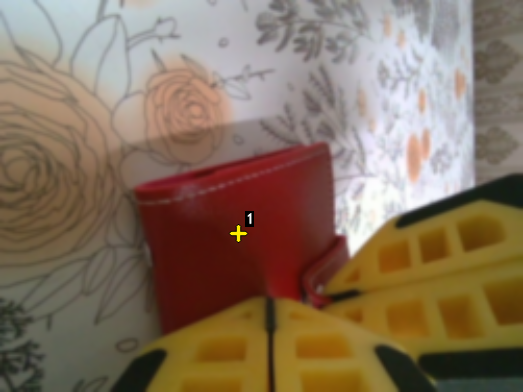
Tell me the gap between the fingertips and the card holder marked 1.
The card holder marked 1 lies roughly 29 millimetres from the fingertips.

